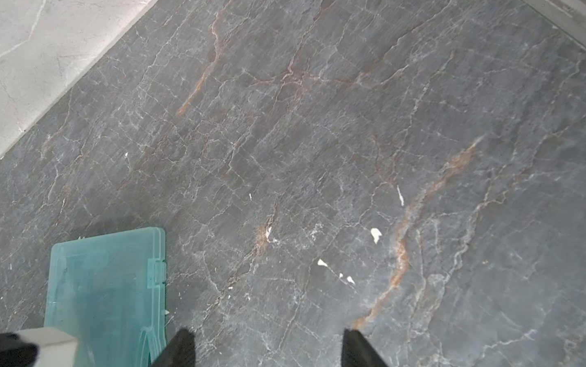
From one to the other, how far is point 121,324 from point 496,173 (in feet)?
1.167

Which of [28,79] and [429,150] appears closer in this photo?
[429,150]

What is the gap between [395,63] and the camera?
25.1 cm

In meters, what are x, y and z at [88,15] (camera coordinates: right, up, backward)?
(-0.272, 0.208, -0.345)

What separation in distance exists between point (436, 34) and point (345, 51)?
0.076m

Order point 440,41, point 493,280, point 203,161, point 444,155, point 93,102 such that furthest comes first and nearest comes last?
1. point 93,102
2. point 203,161
3. point 440,41
4. point 444,155
5. point 493,280

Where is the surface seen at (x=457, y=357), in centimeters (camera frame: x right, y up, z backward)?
(11.0, -10.9, -19.4)

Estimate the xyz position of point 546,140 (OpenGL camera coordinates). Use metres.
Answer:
(0.177, 0.028, -0.209)

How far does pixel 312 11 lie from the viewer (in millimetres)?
287

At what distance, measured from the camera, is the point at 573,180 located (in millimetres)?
199

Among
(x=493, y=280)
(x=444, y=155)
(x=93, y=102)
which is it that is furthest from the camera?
(x=93, y=102)

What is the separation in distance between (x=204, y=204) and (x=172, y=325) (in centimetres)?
11.2

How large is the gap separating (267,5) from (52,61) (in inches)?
12.43

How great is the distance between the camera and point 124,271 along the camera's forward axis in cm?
27.9

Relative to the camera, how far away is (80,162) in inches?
13.34

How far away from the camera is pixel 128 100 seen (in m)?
0.338

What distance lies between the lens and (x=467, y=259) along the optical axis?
0.673 ft

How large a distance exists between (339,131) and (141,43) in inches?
11.66

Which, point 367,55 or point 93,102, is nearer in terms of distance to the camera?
point 367,55

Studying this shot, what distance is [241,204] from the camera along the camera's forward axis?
0.263 m

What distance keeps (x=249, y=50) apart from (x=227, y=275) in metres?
0.221

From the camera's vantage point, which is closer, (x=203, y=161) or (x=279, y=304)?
(x=279, y=304)

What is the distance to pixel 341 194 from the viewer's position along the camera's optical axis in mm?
239
